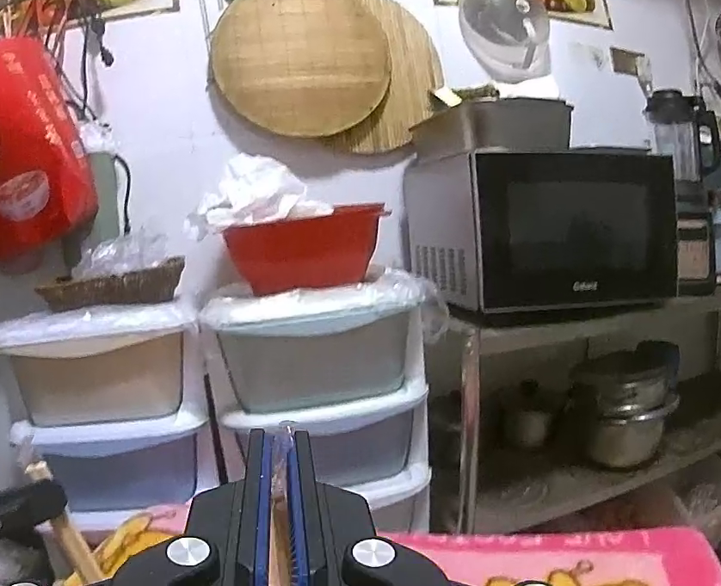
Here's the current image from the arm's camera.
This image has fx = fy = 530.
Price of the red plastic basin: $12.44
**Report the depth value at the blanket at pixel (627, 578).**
about 0.488 meters

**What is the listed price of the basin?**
$12.44

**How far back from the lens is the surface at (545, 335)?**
about 0.835 meters

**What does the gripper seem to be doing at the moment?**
It seems to be holding a thin object between its jaws above a pink patterned cloth.

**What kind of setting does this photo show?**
It shows a cluttered home kitchen or storage area with shelves and drawers against a white wall.

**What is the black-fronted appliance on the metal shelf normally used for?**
Heating or cooking food

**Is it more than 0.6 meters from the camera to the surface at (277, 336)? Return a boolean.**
true

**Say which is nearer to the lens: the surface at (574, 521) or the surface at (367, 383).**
the surface at (367, 383)

